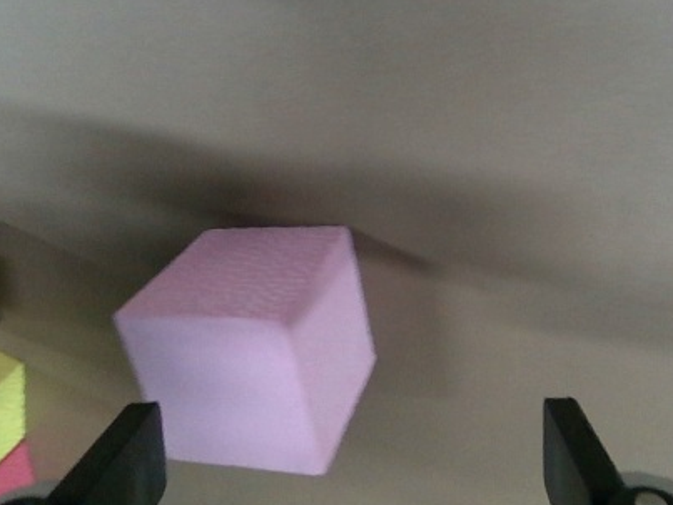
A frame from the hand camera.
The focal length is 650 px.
the pink block @ <247, 338> real width:
0.09 metres
camera range to the pink block @ <247, 338>:
0.19 metres
